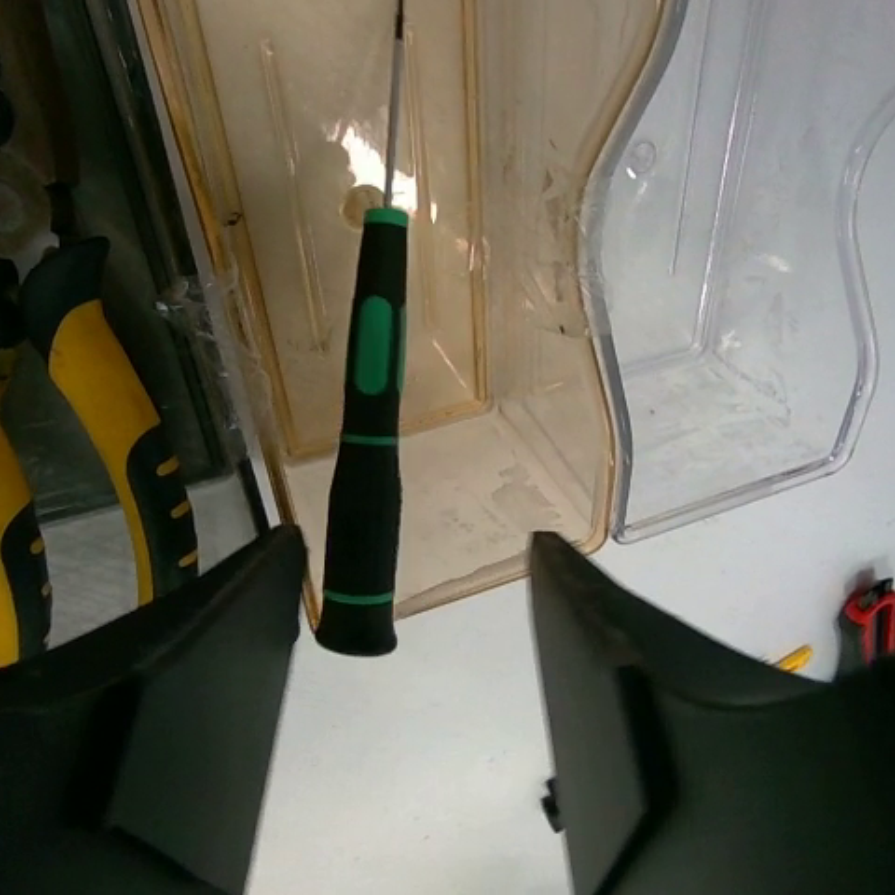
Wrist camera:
- finger-to-amber bin @ 433,485 gap: 6.2 cm
- the black-green screwdriver @ 364,448 ahead of fingertips along the tool axis: 0.7 cm
- sideways offset of the black-green screwdriver @ 364,448 from fingertips: left: 0.9 cm
